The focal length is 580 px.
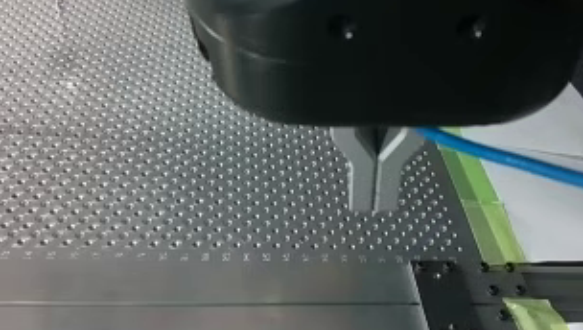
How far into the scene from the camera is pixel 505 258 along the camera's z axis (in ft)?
2.040

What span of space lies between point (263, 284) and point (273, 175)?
156mm

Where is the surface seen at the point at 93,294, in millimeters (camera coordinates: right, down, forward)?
(-176, 116, 534)

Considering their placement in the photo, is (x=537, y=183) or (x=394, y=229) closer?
(x=394, y=229)

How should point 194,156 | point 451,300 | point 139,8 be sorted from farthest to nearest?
point 139,8 → point 194,156 → point 451,300

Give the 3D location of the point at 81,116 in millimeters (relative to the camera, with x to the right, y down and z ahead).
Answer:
(-250, -58, 717)

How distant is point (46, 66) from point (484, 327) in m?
0.622

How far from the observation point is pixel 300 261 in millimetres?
587

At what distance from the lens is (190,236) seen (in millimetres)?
596

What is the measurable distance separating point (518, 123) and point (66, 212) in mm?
611

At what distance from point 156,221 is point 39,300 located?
5.10 inches

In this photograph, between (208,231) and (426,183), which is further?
(426,183)

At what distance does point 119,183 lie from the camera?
0.639 m

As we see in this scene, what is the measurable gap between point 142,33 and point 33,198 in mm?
349

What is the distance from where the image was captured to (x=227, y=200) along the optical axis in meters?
0.640

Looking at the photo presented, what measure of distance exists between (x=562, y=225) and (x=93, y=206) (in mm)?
530

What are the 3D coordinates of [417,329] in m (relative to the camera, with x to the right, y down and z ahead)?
(0.118, 0.155, 0.542)

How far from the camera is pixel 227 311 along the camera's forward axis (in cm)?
53.5

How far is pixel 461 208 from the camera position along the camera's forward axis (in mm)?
673

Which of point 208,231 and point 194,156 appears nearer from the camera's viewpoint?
point 208,231

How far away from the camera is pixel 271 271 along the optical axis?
0.574 m

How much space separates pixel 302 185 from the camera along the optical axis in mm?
671

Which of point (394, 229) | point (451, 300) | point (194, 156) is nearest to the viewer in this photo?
point (451, 300)
